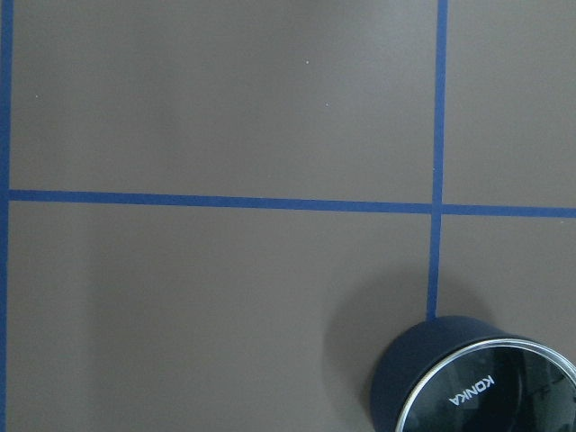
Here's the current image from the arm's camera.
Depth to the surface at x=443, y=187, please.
It's 41.4cm away.

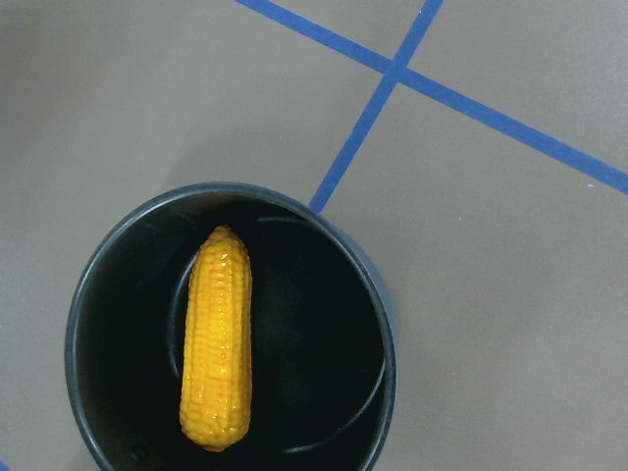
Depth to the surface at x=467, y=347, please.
It's 27.4cm away.

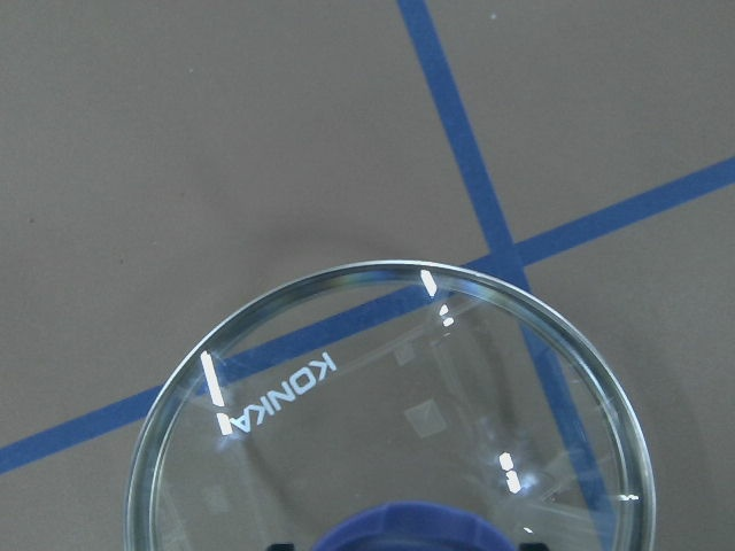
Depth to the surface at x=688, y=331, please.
It's 22.5cm away.

